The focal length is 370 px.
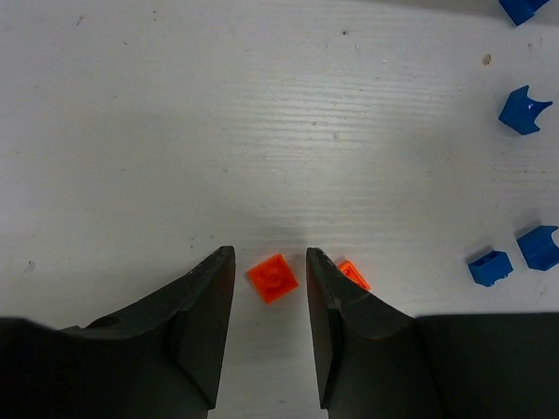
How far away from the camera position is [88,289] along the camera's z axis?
0.484 feet

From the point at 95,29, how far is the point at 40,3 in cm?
2.2

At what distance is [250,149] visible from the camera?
156 mm

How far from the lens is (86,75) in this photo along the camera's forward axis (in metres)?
0.15

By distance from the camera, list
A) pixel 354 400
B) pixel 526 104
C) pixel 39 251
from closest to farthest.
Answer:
pixel 354 400, pixel 39 251, pixel 526 104

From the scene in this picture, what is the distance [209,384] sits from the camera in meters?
0.10

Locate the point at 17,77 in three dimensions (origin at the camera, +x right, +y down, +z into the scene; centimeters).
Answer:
(-10.3, -5.2, 14.6)

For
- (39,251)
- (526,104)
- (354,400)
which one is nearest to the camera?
(354,400)

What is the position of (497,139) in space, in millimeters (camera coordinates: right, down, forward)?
(105, -34, 171)

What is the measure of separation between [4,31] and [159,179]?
81 millimetres

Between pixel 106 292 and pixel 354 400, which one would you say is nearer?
pixel 354 400

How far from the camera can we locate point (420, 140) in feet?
0.55

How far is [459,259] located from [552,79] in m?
0.10

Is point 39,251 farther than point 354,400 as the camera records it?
Yes

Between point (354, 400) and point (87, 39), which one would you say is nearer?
point (354, 400)

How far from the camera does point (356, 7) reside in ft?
0.54

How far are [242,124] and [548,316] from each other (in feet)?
0.45

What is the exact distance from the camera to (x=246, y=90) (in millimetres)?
157

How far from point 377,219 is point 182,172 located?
8.7 centimetres

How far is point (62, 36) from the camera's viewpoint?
14.8 cm

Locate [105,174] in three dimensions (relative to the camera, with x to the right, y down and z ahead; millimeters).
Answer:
(-70, -14, 149)

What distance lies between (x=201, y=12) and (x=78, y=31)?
4.9 cm

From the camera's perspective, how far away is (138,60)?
0.496 ft
